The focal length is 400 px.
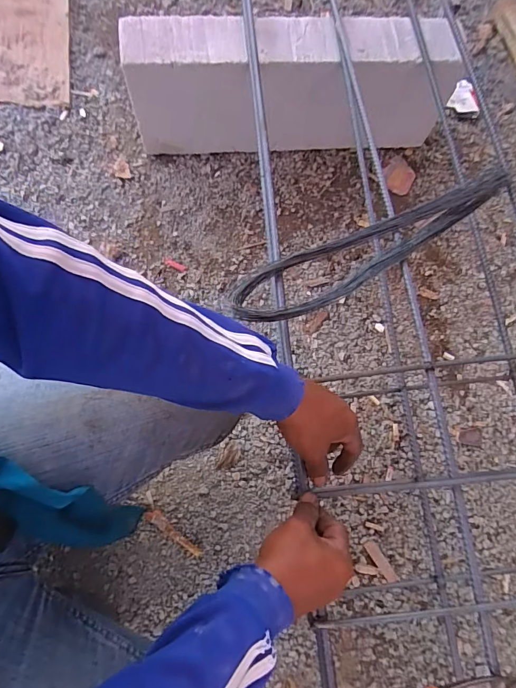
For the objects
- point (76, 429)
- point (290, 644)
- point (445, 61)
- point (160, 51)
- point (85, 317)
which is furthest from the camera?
point (445, 61)

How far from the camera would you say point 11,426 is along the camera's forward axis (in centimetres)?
37.1

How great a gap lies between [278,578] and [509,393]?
2.064ft

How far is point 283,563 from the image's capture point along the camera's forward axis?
324mm

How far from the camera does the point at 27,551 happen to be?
1.268 ft

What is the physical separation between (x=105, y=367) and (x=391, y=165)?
0.815 m

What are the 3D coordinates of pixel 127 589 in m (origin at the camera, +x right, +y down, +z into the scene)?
(-0.199, 0.374, 0.599)

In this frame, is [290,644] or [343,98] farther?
[343,98]

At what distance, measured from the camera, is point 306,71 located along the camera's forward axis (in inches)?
27.83

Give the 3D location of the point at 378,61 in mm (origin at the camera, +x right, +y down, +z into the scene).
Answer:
(208, -483, 719)

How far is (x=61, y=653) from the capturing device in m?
0.332

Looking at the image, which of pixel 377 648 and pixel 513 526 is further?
pixel 513 526

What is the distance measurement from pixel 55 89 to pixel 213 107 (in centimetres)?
35.3

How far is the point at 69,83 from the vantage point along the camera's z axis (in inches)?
33.56

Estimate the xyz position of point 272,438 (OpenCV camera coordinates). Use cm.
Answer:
(2.5, 16.4, 68.4)

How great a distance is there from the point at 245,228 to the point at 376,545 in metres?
0.625

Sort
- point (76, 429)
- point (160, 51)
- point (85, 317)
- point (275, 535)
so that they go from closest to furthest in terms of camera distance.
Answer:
1. point (85, 317)
2. point (275, 535)
3. point (76, 429)
4. point (160, 51)

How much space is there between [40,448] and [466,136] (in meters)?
1.050

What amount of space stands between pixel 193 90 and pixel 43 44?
0.410m

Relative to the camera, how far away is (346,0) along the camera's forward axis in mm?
1056

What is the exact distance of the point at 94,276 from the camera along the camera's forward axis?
268 mm

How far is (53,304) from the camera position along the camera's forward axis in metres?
0.249
